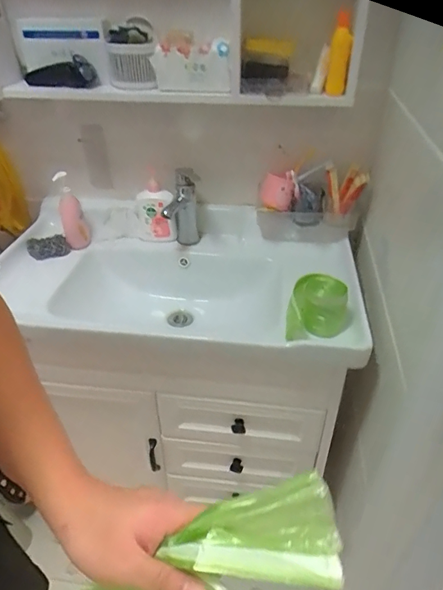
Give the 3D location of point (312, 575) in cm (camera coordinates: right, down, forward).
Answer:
(6.2, 19.3, 29.5)

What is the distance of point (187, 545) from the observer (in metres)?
0.304

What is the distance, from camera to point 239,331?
1.028 m

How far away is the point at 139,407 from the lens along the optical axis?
0.920 m

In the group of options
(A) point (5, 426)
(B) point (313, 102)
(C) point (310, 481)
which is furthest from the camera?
(B) point (313, 102)

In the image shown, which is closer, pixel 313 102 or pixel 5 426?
pixel 5 426

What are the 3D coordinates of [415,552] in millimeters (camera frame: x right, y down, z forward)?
(389, 517, 862)

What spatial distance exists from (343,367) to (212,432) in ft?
1.149

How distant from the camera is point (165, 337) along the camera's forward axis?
2.522ft

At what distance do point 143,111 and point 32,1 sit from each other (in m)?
0.285

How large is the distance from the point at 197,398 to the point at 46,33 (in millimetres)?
800

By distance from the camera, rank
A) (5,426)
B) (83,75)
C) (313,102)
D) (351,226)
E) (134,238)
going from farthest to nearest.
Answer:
(134,238)
(351,226)
(83,75)
(313,102)
(5,426)

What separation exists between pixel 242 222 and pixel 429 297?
1.787ft

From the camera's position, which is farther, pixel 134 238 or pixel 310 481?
pixel 134 238

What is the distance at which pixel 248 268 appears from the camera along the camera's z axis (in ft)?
3.424

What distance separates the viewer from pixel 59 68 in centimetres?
87.3

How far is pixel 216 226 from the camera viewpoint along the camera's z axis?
3.497 ft

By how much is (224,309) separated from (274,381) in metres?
0.276

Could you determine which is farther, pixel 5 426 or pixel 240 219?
pixel 240 219

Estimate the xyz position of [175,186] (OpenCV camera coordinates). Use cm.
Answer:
(-10.6, -25.2, 99.6)

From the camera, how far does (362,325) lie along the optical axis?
787mm

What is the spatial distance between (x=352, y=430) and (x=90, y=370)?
55.9 centimetres

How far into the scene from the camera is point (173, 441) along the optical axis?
0.972m
